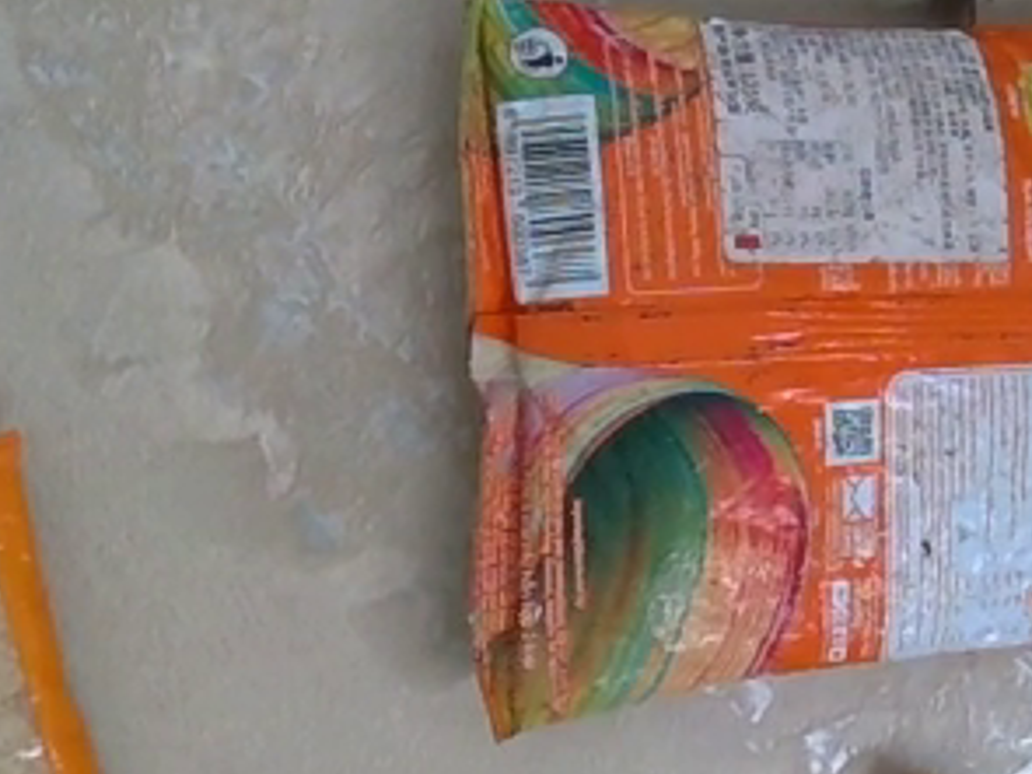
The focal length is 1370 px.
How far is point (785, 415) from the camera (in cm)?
24.9
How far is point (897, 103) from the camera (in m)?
0.260
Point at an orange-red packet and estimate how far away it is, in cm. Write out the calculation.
Location: (855, 313)
Opposite edges: (790, 28), (880, 655)
Apparent size = sqrt((880 - 790)^2 + (655 - 28)^2) = 633 px
Real size: about 12.1 cm
Depth = focal length * real size / apparent size = 1370 * 12.1 / 633 = 26.2 cm
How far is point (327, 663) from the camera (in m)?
0.253
